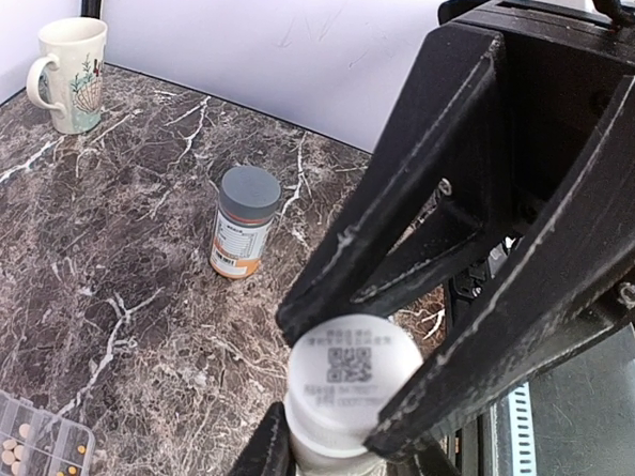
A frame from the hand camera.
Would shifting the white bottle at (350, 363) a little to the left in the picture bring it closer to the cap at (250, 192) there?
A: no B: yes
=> B
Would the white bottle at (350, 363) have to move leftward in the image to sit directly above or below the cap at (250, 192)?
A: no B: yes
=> B
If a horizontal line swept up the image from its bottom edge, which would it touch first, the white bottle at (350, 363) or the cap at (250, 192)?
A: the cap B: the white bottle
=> B
